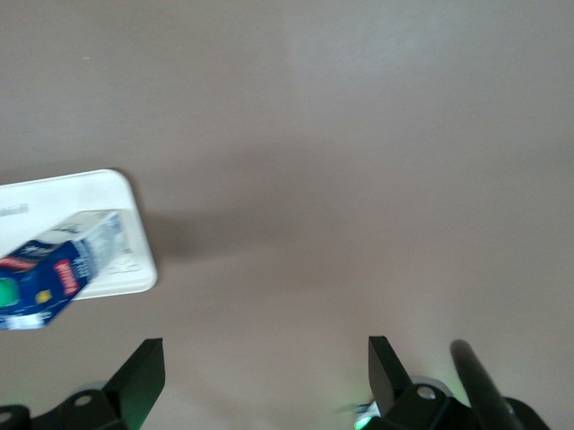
the milk at pixel (58, 270) axial distance ahead of gripper:
10.3in
the milk at pixel (58, 270) offset left or right of the jaws:
Left by 10.7in
